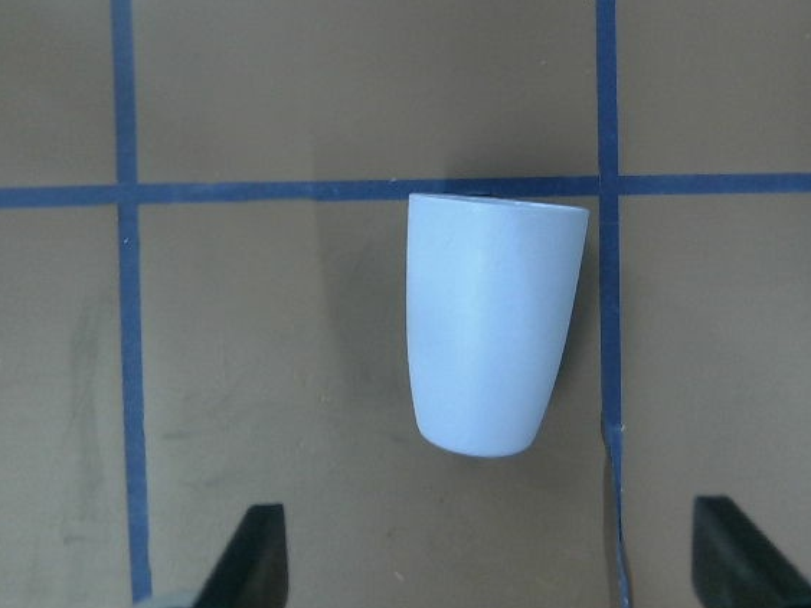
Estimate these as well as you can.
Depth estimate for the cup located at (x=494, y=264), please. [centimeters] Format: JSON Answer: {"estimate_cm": 26.3}
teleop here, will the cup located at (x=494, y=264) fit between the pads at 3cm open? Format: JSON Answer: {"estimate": false}
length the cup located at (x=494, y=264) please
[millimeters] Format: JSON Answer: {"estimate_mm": 109}
